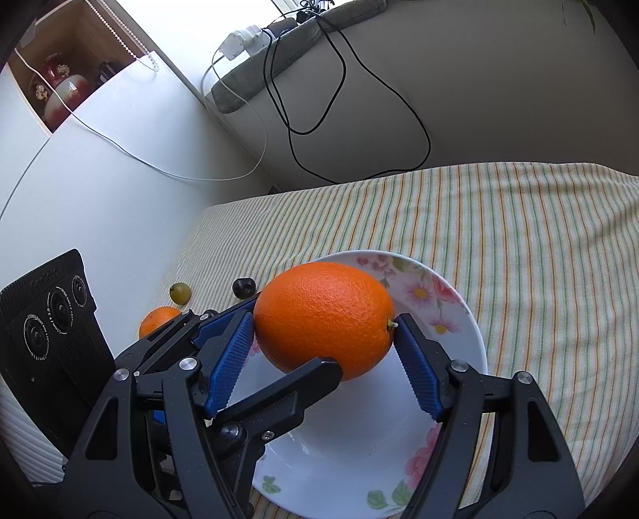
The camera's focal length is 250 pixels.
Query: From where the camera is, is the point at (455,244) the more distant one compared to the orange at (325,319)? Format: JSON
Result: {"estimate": true}
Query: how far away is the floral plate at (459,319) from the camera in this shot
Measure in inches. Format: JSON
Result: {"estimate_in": 4.4}
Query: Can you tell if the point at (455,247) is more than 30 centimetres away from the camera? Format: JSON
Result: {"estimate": false}
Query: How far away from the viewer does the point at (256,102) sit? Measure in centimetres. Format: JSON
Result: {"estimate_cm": 42.0}
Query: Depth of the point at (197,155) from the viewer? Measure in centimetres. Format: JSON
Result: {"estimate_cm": 48.2}
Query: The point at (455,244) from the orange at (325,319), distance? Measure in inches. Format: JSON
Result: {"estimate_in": 5.1}
